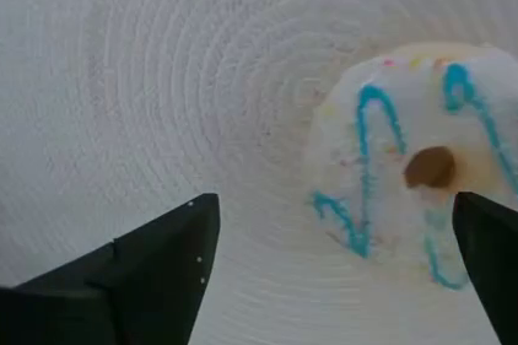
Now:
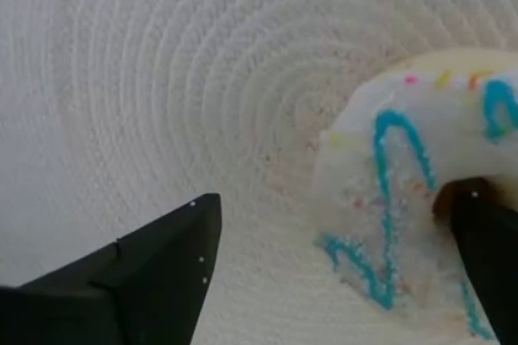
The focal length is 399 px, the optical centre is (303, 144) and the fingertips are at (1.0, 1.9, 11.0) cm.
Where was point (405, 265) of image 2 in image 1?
[379, 218]
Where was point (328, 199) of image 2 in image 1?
[317, 160]
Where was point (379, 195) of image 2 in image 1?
[359, 156]
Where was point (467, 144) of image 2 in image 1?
[431, 115]
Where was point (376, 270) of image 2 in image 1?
[355, 222]
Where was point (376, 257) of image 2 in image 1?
[355, 210]
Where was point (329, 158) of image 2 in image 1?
[320, 126]
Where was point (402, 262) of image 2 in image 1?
[376, 215]
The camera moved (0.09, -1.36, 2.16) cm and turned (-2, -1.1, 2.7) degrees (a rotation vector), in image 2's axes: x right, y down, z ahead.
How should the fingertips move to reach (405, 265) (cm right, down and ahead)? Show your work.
Match in image 1: (379, 218)
Lens distortion: small
With the camera's turn undone = (379, 218) rotated by (2, 1.1, -2.7) degrees = (390, 200)
Disparity in y = 200 - 265 = -65 px
Pixels from centre = 200 - 144 = 56 px
Depth = (focal length · move down - pixels from centre · move ahead) / disparity = (399 · (-1.36) - 56 · 2.16) / (-65) = (-542.64 - 120.96) / (-65) = -663.6 / (-65) = 10.2 cm
Right of the camera = (x - centre x) · depth / focal length = (405 - 303) · 10.2 / 399 = 2.6 cm
Down from the camera = (y - centre y) · depth / focal length = (265 - 144) · 10.2 / 399 = 3.1 cm
Offset = (right, down, depth) - fingertips = (2.6, 3.1, 10.2) - (1.0, 1.9, 11.0) = (1.6, 1.2, -0.8) cm
Between the fingers? yes
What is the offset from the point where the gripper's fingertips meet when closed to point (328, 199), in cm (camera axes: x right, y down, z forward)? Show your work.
Match in image 1: (317, 160)
Lens distortion: small
With the camera's turn undone = (317, 160) rotated by (2, 1.1, -2.7) degrees = (325, 145)
Disparity in y = 145 - 199 = -54 px
Pixels from centre = 145 - 144 = 1 px
Depth = (focal length · move down - pixels from centre · move ahead) / disparity = (399 · (-1.36) - 1 · 2.16) / (-54) = (-542.64 - 2.16) / (-54) = -544.8 / (-54) = 10.1 cm
Right of the camera = (x - centre x) · depth / focal length = (328 - 303) · 10.1 / 399 = 0.6 cm
Down from the camera = (y - centre y) · depth / focal length = (199 - 144) · 10.1 / 399 = 1.4 cm
Offset = (right, down, depth) - fingertips = (0.6, 1.4, 10.1) - (1.0, 1.9, 11.0) = (-0.4, -0.5, -0.9) cm
Between the fingers? yes
